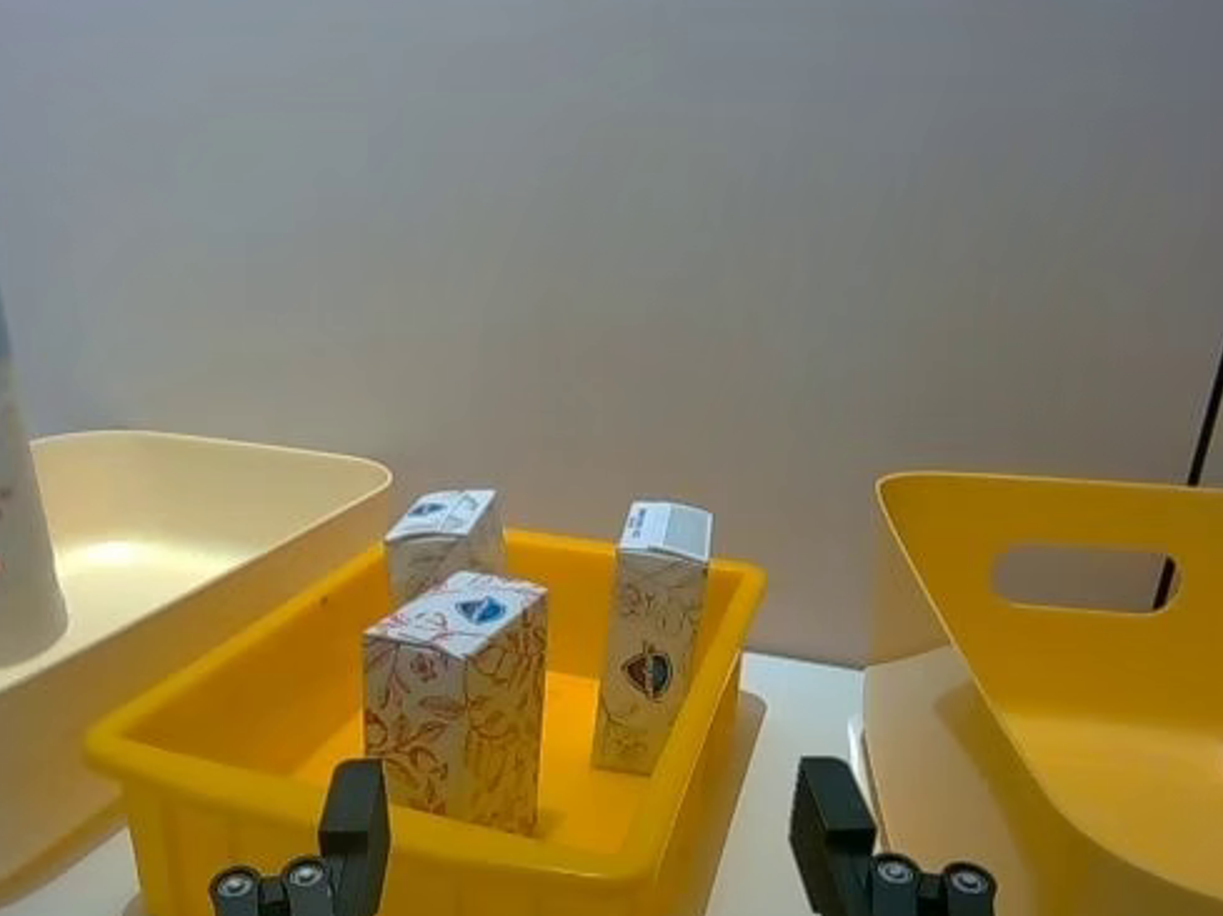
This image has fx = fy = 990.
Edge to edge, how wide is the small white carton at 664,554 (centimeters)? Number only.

3.4

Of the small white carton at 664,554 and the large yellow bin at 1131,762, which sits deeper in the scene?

large yellow bin

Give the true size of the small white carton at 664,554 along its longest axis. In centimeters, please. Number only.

11.2

